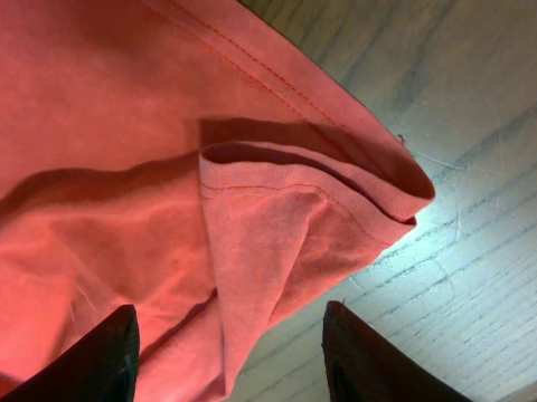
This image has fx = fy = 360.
the fabric located at column 128, row 160 along-axis offset from fingertips:
7.9 centimeters
lateral correction for the fabric located at column 128, row 160:
Left by 4.4 centimeters
the fabric located at column 128, row 160 vertical misalignment, end effector frame:
Up by 2.1 centimeters
